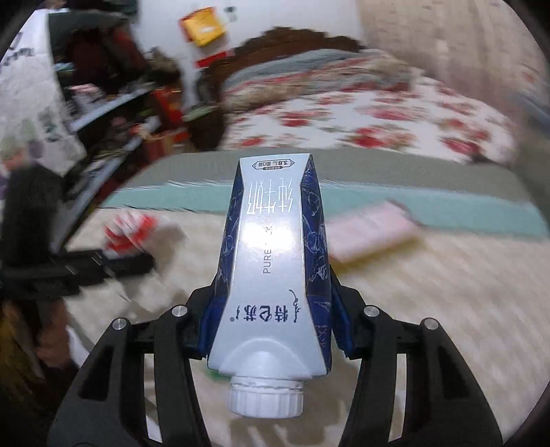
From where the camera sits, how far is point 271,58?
1652 millimetres

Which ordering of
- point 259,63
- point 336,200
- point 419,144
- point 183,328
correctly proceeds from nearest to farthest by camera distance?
point 183,328
point 336,200
point 419,144
point 259,63

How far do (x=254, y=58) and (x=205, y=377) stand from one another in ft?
7.556

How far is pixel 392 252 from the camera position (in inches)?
8.15

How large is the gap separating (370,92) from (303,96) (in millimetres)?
425

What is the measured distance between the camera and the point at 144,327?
0.209 ft

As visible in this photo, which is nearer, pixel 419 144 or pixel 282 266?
pixel 282 266

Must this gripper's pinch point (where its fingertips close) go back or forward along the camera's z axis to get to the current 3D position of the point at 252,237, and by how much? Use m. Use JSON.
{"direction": "back", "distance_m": 0.043}

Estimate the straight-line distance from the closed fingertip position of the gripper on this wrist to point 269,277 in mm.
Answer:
56

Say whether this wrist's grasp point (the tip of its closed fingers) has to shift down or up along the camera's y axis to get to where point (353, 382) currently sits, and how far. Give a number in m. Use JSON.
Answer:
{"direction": "down", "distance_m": 0.093}

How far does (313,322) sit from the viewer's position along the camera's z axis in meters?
0.065

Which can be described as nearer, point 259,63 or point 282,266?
point 282,266

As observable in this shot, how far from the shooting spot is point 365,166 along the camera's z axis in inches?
13.71

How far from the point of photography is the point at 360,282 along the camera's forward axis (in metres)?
0.192

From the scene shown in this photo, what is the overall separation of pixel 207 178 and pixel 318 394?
0.417 meters

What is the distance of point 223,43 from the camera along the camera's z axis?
4.963 ft

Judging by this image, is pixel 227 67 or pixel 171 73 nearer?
pixel 171 73

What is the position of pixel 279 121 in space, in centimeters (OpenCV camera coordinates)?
(2.1, -43.4, 85.9)

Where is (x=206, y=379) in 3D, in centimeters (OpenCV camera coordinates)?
(-6.3, 14.6, 14.8)

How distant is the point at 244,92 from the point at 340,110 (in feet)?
2.111

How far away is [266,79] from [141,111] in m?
1.187

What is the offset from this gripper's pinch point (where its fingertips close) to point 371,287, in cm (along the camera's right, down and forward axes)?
(9.3, 2.9, 5.6)

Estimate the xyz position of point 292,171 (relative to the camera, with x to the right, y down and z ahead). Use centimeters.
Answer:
(0.9, -2.5, 10.7)

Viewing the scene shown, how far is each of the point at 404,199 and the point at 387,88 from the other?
1213mm

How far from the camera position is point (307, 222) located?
88 millimetres

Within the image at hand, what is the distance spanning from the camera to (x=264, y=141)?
0.716 m

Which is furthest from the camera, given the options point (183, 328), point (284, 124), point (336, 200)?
point (284, 124)
